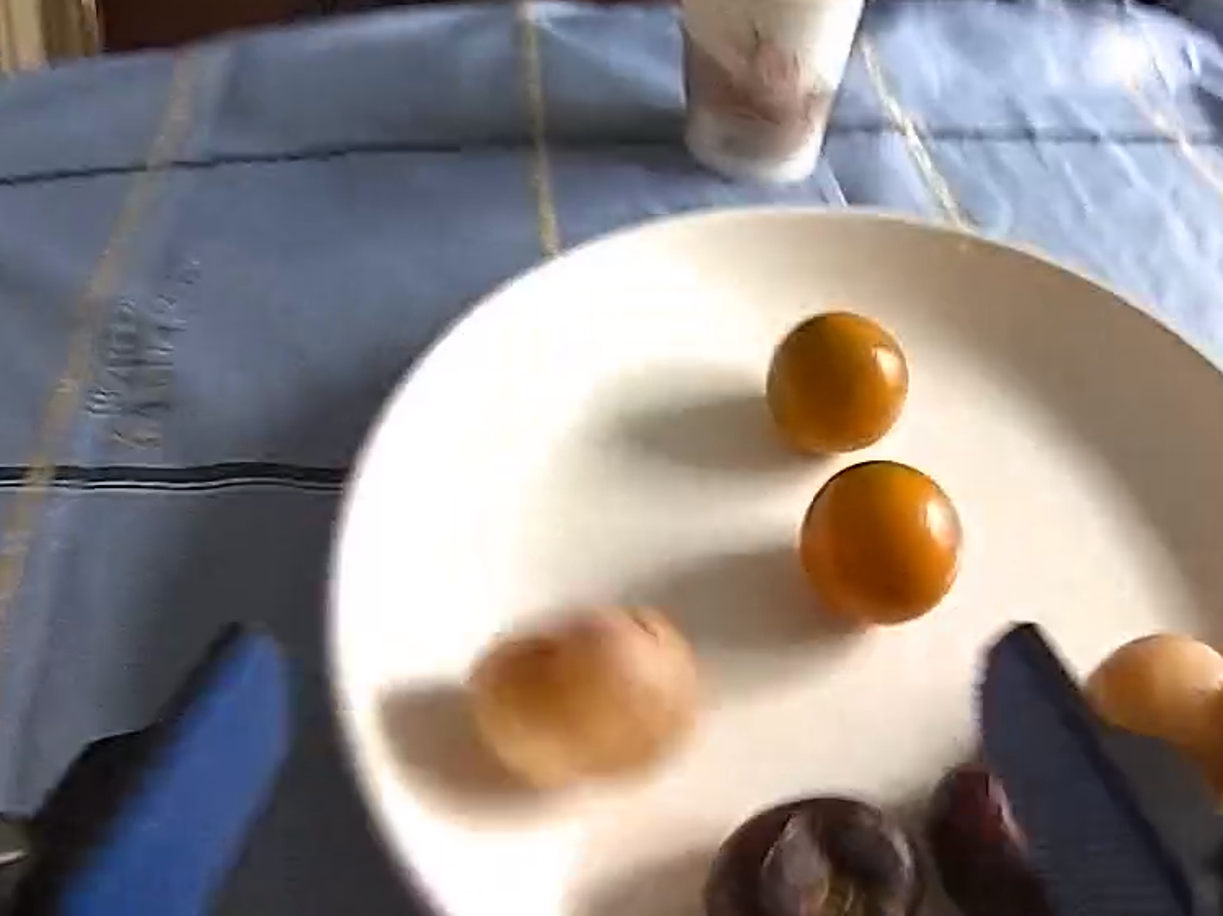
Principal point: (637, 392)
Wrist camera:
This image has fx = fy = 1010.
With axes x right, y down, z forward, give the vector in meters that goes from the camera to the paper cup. (0.049, -0.115, 0.333)
